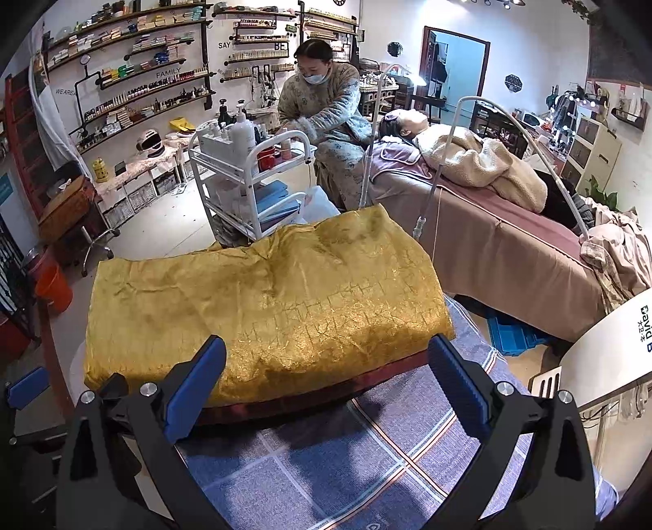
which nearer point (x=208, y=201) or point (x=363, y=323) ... point (x=363, y=323)
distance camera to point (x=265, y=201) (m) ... 1.153
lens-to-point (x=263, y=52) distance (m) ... 2.318
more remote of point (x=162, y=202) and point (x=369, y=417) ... point (x=162, y=202)
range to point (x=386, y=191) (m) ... 1.058
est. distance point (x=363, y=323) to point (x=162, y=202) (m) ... 2.401
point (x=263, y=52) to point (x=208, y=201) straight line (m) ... 2.661
